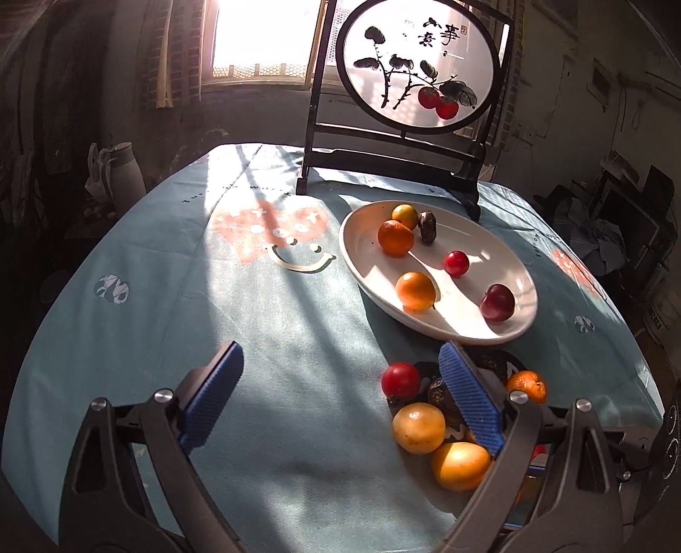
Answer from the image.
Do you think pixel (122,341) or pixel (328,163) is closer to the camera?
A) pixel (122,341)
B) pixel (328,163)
A) pixel (122,341)

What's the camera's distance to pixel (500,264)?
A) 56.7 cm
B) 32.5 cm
B) 32.5 cm

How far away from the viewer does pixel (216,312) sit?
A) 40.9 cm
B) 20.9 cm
B) 20.9 cm

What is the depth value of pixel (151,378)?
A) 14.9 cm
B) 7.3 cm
A) 14.9 cm

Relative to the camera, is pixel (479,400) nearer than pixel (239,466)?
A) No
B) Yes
B) Yes

